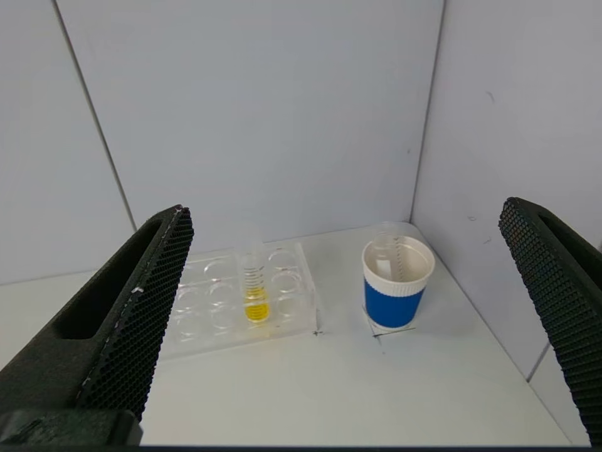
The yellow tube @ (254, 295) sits 42.7 cm from the camera.
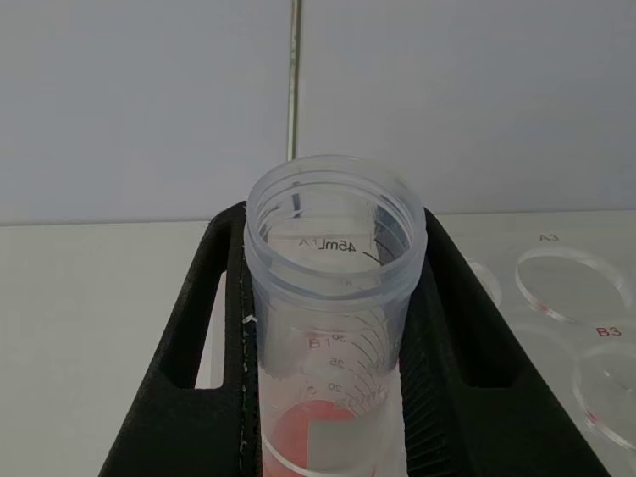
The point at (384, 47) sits 23.3 cm from the camera.
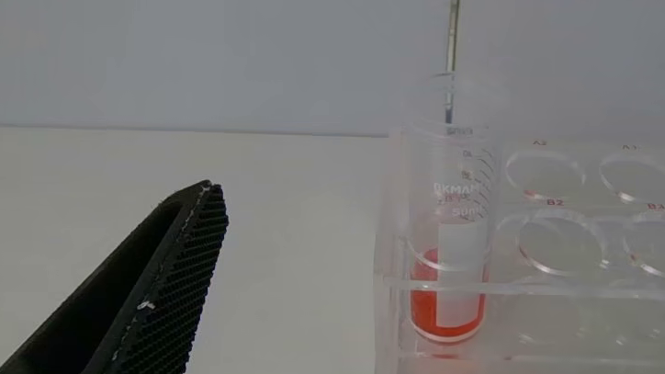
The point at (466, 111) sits 34.8 cm from the camera.
